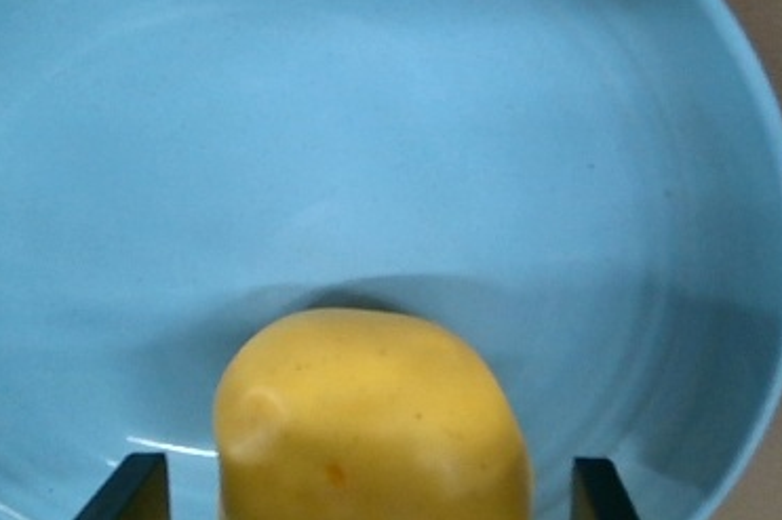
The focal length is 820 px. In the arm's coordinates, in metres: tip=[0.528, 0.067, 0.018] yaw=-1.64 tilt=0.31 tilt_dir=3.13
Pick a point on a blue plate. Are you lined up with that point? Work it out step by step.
Blue plate: pixel (165, 43)
Where the gripper would land: (377, 485)
Error right in the image ≈ -0.033 m
Error up in the image ≈ 0.087 m
Image right, in the arm's axes = (cos(yaw), sin(yaw)) = (cos(-1.64), sin(-1.64)) = (-0.069, -0.998)
Image up, in the arm's axes = (-sin(yaw), cos(yaw)) = (0.998, -0.069)
Move = error right * image right + error up * image up = -0.033 * (-0.069, -0.998) + 0.087 * (0.998, -0.069) = (0.089, 0.027) m
Goal = tip + move = (0.528, 0.067) + (0.089, 0.027) = (0.617, 0.094) m
Length of the move = sqrt(0.089^2 + 0.027^2) = 0.093 m
Lined up (within 0.02 m)? 0.093 >= 0.02, so no
